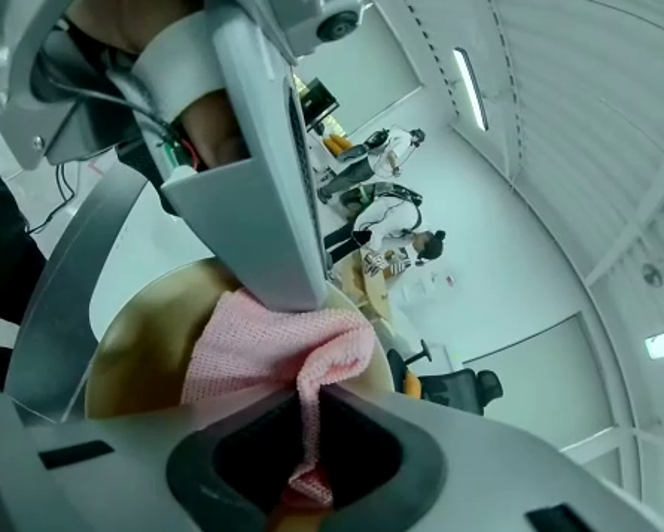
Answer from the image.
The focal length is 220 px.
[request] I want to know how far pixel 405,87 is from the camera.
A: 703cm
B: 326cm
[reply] B
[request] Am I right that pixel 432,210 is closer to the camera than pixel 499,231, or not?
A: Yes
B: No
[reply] B
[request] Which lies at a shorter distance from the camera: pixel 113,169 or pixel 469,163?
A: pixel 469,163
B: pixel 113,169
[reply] B
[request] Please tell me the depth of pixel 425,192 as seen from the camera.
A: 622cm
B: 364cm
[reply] B
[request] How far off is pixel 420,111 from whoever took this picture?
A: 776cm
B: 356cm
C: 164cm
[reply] B
